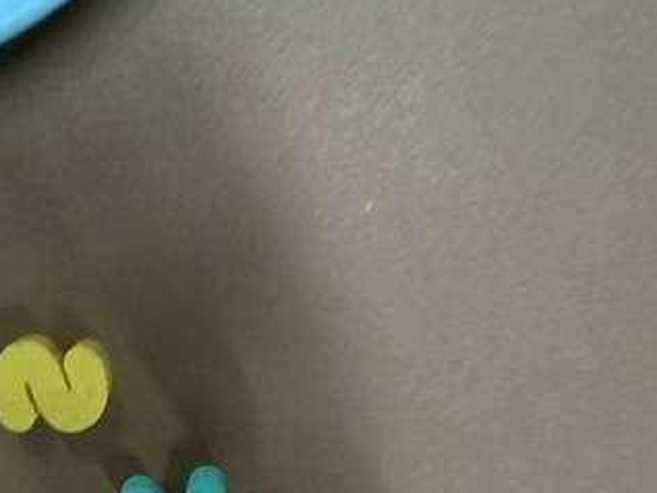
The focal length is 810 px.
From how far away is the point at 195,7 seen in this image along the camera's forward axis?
6.43 inches

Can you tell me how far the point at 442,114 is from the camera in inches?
6.83

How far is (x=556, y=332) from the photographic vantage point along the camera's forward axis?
0.18m

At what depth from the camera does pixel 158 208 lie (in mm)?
167

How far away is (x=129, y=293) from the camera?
16.8 centimetres

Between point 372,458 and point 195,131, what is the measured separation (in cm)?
8.1

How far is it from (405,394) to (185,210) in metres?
0.06

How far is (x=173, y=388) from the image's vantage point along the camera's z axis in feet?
0.56

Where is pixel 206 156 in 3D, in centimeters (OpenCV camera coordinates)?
(-2.6, -1.9, 16.7)

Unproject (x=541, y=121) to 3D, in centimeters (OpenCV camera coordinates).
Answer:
(4.3, -2.5, 17.6)

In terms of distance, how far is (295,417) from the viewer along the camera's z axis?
17.6 centimetres

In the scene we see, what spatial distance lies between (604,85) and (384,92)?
4.5 cm

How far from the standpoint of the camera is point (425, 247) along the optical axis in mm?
176

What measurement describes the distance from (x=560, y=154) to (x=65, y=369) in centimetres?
11.3

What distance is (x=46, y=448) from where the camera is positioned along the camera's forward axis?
169 mm

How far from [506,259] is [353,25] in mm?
58

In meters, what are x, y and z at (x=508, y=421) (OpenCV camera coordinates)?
(0.039, 0.039, 0.183)

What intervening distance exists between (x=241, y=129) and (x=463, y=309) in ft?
0.20
